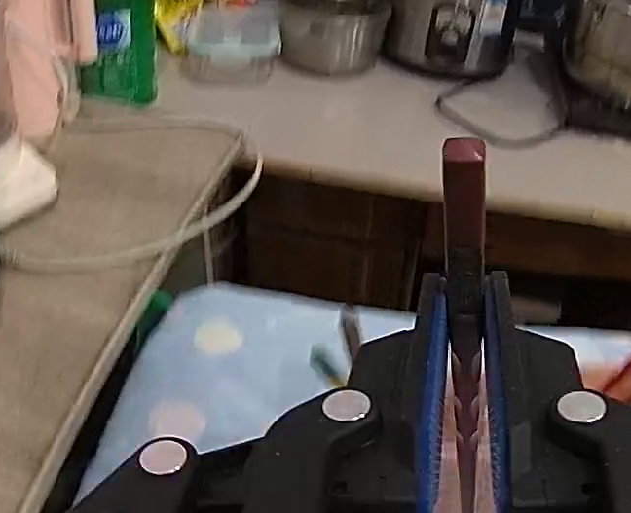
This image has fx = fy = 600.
Identify whichever of the spot at pixel [129, 180] and the spot at pixel [603, 163] lies farther from the camera. Tell me briefly. -> Farther: the spot at pixel [603, 163]
Is the spot at pixel [428, 91] less than 200 centimetres out from the lens? Return a boolean. -> True
I'd like the distance from the camera to the spot at pixel [206, 24]. Tell me briefly. -> 89.9 centimetres or so.
